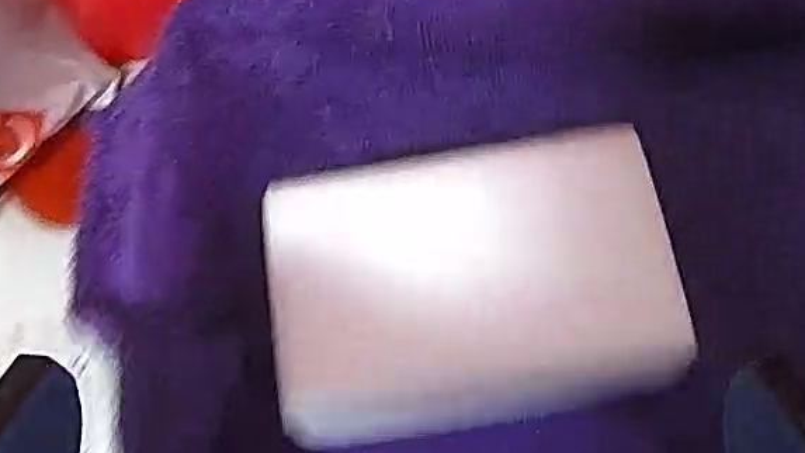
### Hey, how wide's the white foam block @ (468, 284), in centimeters? Round it. Just the number.
5

### What's the z-distance of the white foam block @ (468, 284) from the camera, in centimeters? Round it. Just the number.
16

### how long is the white foam block @ (468, 284)
Report lengths in centimeters. Round it. Just the number.
8

